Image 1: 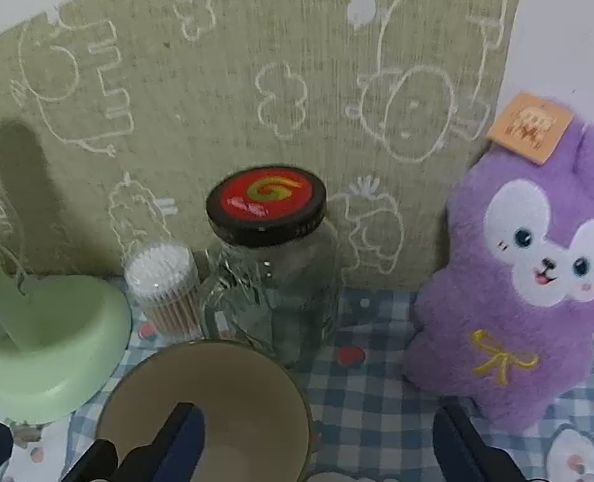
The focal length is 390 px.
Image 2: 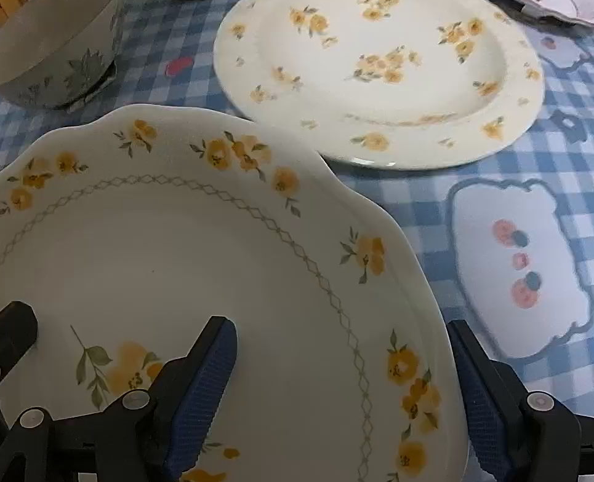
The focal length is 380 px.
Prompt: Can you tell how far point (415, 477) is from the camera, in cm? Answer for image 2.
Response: 8.6

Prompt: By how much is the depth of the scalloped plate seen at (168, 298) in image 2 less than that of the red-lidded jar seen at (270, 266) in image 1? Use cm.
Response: 9.0

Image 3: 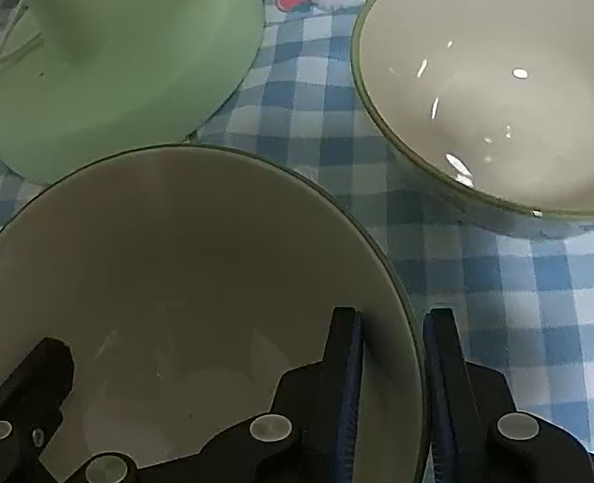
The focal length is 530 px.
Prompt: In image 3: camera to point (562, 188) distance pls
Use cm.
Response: 17.6

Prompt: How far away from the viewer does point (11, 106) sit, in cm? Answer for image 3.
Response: 25.1

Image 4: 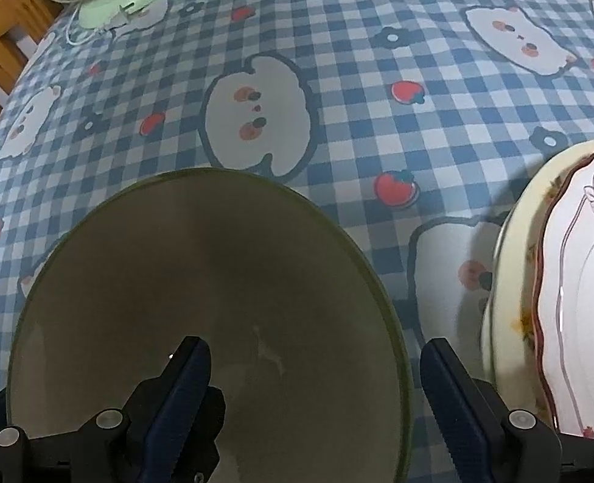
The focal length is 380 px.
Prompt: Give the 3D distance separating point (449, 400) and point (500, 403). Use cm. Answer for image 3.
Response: 1.0

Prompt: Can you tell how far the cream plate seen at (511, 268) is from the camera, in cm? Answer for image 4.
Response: 13.2

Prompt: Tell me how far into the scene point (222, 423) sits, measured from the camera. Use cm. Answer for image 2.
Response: 11.9

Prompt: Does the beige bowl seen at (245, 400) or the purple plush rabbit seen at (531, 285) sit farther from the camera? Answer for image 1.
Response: beige bowl

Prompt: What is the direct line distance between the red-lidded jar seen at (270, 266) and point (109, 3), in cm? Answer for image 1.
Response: 22.3

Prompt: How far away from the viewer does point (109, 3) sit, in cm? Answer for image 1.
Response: 22.0

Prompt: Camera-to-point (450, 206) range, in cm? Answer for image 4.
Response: 19.1

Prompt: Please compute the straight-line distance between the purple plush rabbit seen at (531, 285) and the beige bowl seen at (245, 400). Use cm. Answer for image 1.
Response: 18.5

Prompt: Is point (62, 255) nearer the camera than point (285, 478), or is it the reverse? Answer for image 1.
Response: point (285, 478)

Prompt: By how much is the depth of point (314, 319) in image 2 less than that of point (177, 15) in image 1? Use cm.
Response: 10.5

